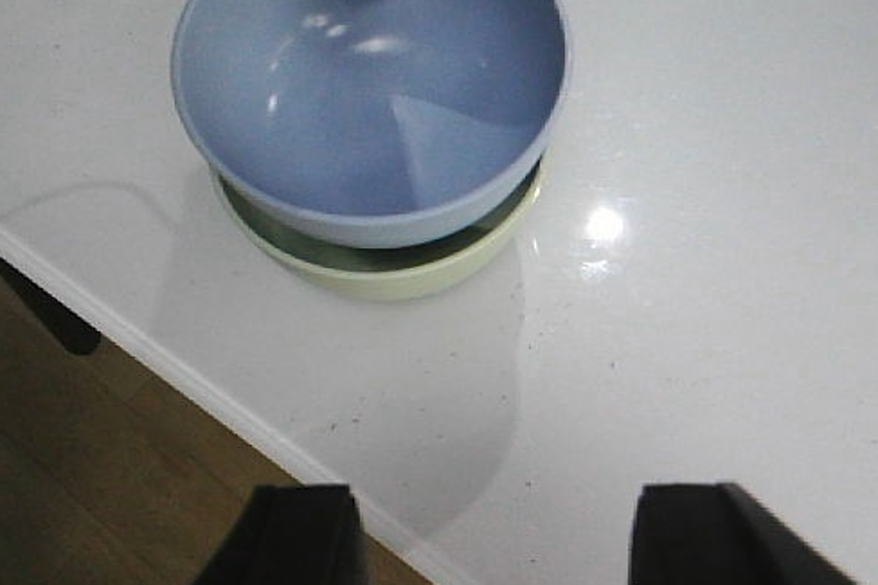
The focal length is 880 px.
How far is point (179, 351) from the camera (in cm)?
37.6
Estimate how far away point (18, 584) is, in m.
1.090
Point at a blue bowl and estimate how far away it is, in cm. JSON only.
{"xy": [376, 114], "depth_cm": 38.1}
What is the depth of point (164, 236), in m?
0.401
